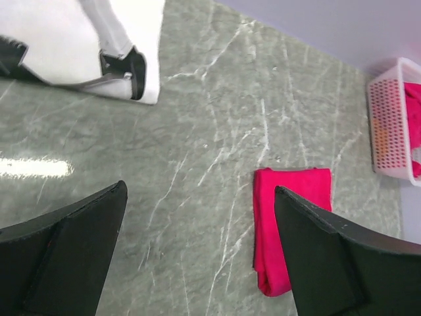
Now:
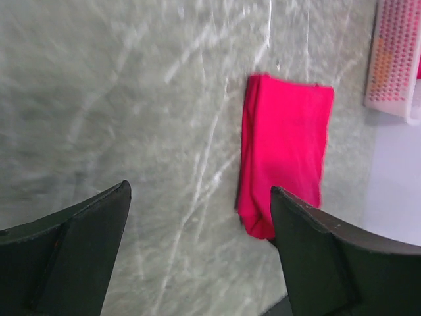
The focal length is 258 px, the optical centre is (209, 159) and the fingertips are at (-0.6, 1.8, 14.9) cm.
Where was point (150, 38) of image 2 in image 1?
[188, 163]
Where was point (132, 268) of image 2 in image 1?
[182, 306]
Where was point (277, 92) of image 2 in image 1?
[276, 180]
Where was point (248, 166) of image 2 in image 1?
[259, 233]
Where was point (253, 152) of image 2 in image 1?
[261, 223]
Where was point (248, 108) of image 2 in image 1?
[255, 193]
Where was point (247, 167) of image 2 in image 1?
[258, 234]
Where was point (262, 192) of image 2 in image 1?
[270, 253]
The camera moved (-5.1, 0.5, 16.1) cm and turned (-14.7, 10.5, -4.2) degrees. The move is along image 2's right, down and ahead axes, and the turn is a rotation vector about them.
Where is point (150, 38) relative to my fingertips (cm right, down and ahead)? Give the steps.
Match in image 1: (188, 163)
Lens distortion: small
With the camera's turn undone = (188, 163) rotated by (14.7, -10.5, 4.2) degrees = (140, 91)
Parallax in y = 91 - 38 = 53 px
Pixels from centre = 91 - 159 = -68 px
Depth = (focal length · move down - pixels from centre · move ahead) / parallax = (258 · 0.5 - (-68) · 16.1) / 53 = (129 - (-1094.8)) / 53 = 1223.8 / 53 = 23.1 cm
Right of the camera = (x - centre x) · depth / focal length = (150 - 209) · 23.1 / 258 = -5.3 cm
Down from the camera = (y - centre y) · depth / focal length = (38 - 159) · 23.1 / 258 = -10.8 cm
From the fingertips = (right, down, depth) - fingertips = (-5.3, -10.8, 23.1) - (-0.6, 1.8, 14.9) = (-4.7, -12.6, 8.2) cm
If I closed now, would that point be between the fingertips? no
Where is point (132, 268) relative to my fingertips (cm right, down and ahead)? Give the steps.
Match in image 1: (182, 306)
Lens distortion: small
With the camera's turn undone = (182, 306) rotated by (14.7, -10.5, 4.2) degrees = (130, 228)
Parallax in y = 228 - 268 = -40 px
Pixels from centre = 228 - 159 = 69 px
Depth = (focal length · move down - pixels from centre · move ahead) / parallax = (258 · 0.5 - 69 · 16.1) / (-40) = (129 - 1110.9) / (-40) = -981.9 / (-40) = 24.5 cm
Right of the camera = (x - centre x) · depth / focal length = (132 - 209) · 24.5 / 258 = -7.3 cm
Down from the camera = (y - centre y) · depth / focal length = (268 - 159) · 24.5 / 258 = 10.4 cm
From the fingertips = (right, down, depth) - fingertips = (-7.3, 10.4, 24.5) - (-0.6, 1.8, 14.9) = (-6.7, 8.6, 9.6) cm
If I closed now, would that point be between the fingertips? no
